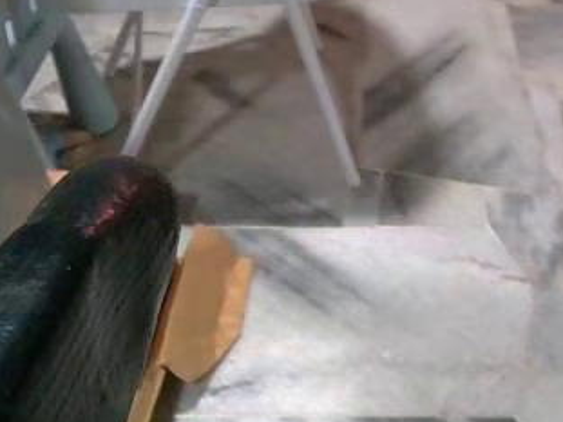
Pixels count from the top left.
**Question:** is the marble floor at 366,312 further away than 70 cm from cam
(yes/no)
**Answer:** Yes

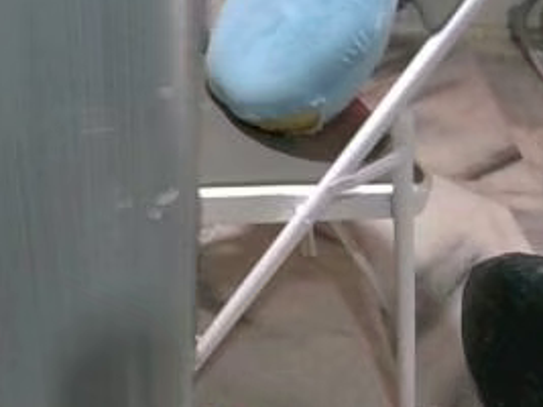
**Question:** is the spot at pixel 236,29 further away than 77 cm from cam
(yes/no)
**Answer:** Yes

